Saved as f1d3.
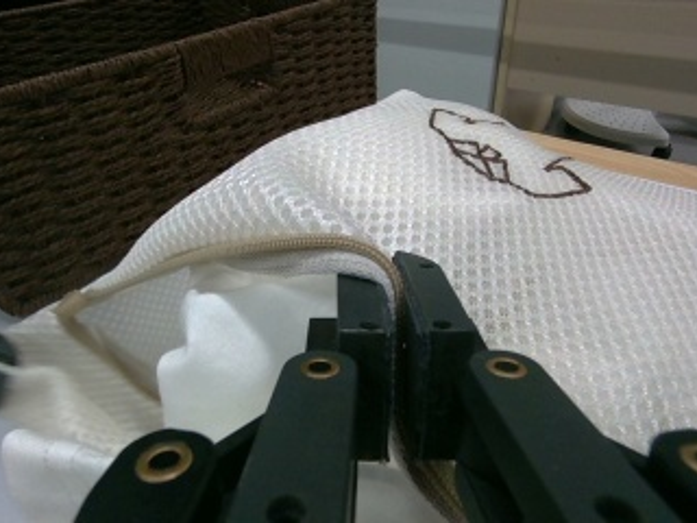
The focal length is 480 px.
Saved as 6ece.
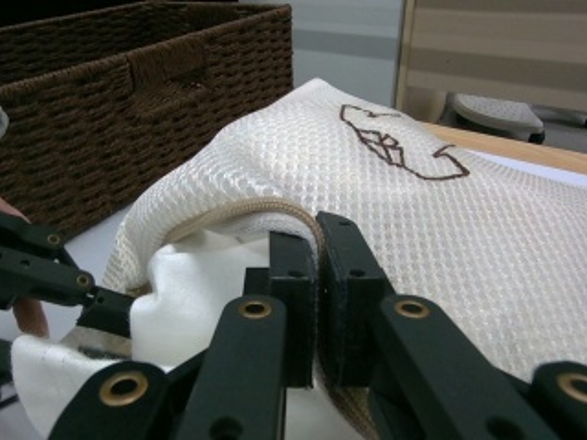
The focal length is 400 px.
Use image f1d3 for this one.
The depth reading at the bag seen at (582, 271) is 6.0 inches.
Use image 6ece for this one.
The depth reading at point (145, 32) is 22.2 inches.
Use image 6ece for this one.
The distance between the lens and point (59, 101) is 10.5 inches.
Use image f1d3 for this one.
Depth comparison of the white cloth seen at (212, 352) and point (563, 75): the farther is point (563, 75).
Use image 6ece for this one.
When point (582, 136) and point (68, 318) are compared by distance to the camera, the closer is point (68, 318).
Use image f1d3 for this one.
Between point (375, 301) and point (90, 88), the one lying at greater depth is point (90, 88).
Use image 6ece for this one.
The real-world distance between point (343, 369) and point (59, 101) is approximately 10.9 inches.
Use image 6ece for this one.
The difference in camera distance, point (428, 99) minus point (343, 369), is 60.0 inches.
